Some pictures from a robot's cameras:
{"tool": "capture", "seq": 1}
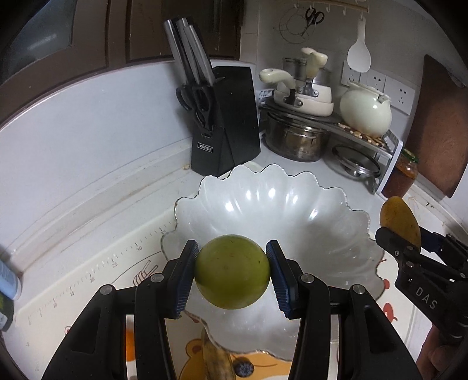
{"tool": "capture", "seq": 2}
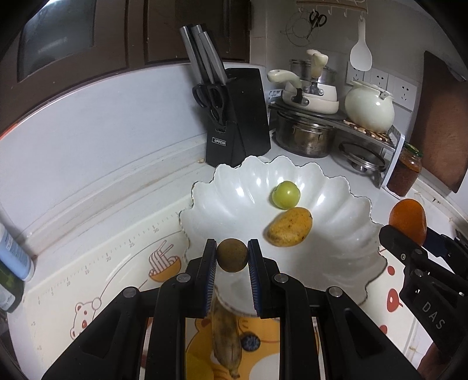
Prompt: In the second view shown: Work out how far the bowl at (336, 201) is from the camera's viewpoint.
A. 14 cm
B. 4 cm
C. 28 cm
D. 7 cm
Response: C.

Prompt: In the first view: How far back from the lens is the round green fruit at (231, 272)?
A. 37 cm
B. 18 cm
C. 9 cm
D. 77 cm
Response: C.

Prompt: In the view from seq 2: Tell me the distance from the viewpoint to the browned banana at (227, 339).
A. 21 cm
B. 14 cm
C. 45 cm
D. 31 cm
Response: B.

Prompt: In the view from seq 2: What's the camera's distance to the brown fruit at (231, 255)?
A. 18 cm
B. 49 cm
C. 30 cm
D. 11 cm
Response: D.

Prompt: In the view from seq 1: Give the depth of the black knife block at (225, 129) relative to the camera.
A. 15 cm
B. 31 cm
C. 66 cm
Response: B.

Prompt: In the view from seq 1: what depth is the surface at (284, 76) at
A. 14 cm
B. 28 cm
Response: B.

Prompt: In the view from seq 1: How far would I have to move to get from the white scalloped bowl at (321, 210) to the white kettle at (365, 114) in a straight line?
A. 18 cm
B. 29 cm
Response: B.

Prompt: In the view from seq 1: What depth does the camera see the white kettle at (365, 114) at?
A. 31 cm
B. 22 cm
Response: A.

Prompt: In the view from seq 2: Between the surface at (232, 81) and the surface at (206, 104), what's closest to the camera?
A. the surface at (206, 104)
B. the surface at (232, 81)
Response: B.

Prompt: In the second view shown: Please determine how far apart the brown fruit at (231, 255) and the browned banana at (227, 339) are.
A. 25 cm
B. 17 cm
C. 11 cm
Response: C.

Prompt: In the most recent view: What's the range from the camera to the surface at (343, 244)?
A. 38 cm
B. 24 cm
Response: B.

